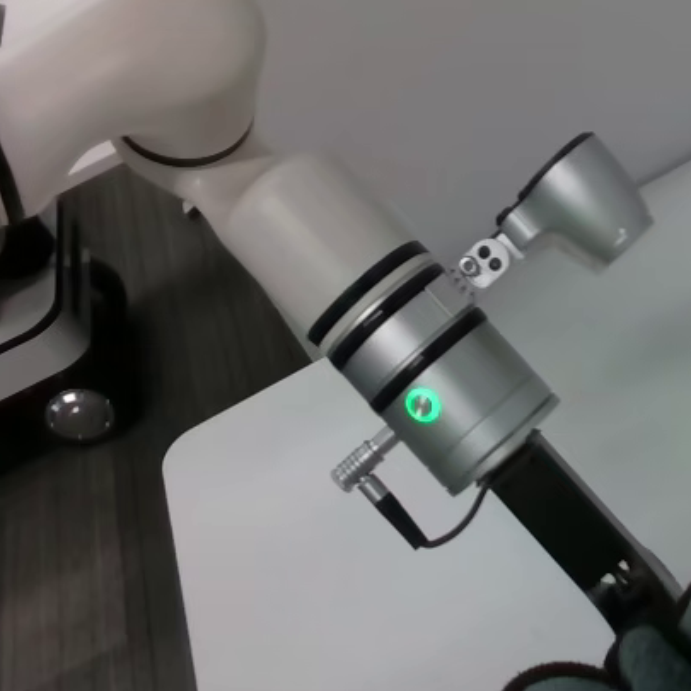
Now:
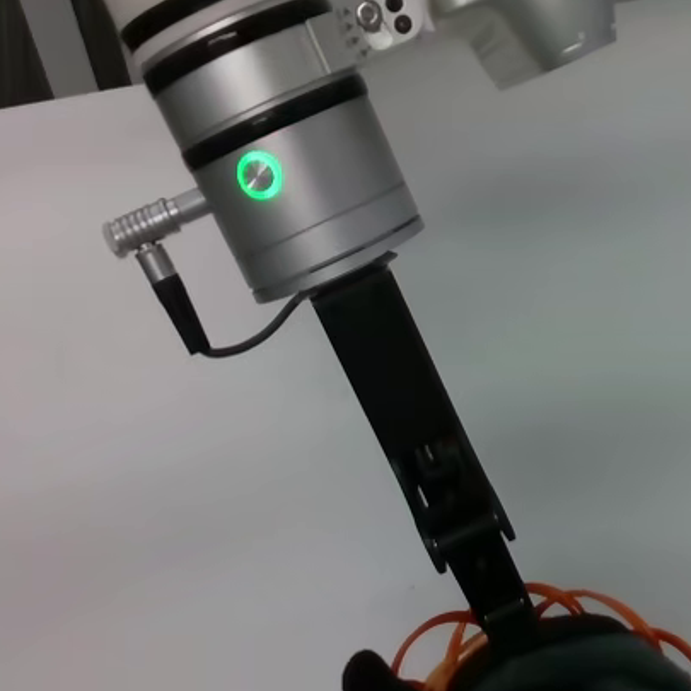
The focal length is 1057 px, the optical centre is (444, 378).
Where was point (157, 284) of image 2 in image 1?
[377, 503]
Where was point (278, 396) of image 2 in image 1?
[529, 564]
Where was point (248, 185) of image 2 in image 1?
[416, 413]
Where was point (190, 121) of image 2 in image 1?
[368, 380]
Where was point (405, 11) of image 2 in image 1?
[493, 255]
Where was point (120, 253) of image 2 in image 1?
[346, 488]
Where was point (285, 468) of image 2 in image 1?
[551, 625]
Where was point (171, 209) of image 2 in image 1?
[373, 446]
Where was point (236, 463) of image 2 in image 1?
[509, 631]
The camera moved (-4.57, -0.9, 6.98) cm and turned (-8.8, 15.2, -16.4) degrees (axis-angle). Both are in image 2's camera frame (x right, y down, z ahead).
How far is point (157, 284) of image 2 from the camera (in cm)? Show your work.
In image 1: (377, 503)
Lens distortion: small
Corrected for the turn = (377, 503) rotated by (8.8, -15.2, 16.4) degrees = (77, 277)
Disparity in x = 77 - 157 = -80 px
Pixels from centre = 77 - 444 = -367 px
Depth = (focal length * move right - pixels from centre * move ahead) / disparity = (1057 * (-4.57) - (-367) * 6.98) / (-80) = (-4830.49 - (-2561.66)) / (-80) = -2268.83 / (-80) = 28.4 cm
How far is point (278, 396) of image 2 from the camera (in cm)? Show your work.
In image 1: (529, 564)
Lens distortion: small
Corrected for the turn = (529, 564) rotated by (8.8, -15.2, 16.4) degrees = (217, 379)
Disparity in x = 217 - 278 = -61 px
Pixels from centre = 217 - 444 = -227 px
Depth = (focal length * move right - pixels from centre * move ahead) / disparity = (1057 * (-4.57) - (-227) * 6.98) / (-61) = (-4830.49 - (-1584.46)) / (-61) = -3246.03 / (-61) = 53.2 cm
